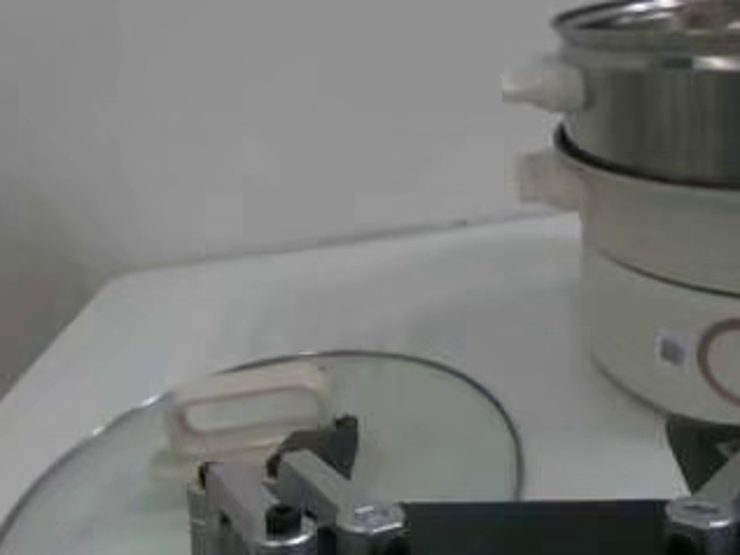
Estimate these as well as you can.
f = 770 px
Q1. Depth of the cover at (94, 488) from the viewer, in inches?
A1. 18.6 inches

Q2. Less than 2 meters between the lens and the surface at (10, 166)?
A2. yes

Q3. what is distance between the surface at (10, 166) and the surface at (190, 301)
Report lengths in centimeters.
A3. 23.9 centimeters

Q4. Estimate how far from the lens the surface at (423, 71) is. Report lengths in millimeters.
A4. 730 millimeters

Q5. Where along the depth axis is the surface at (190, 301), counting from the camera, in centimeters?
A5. 71.4 centimeters

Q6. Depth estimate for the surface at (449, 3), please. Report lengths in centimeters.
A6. 70.4 centimeters

